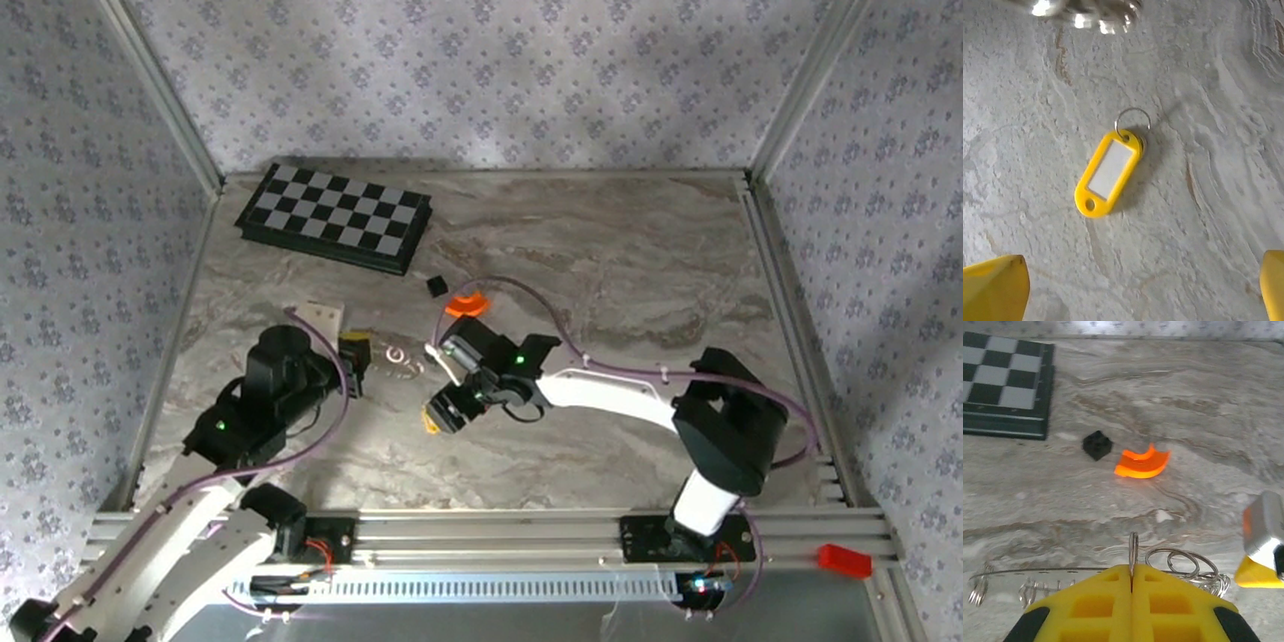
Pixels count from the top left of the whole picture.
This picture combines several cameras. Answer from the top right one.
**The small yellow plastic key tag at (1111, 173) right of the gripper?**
no

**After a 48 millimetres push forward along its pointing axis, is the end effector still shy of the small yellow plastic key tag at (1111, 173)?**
yes

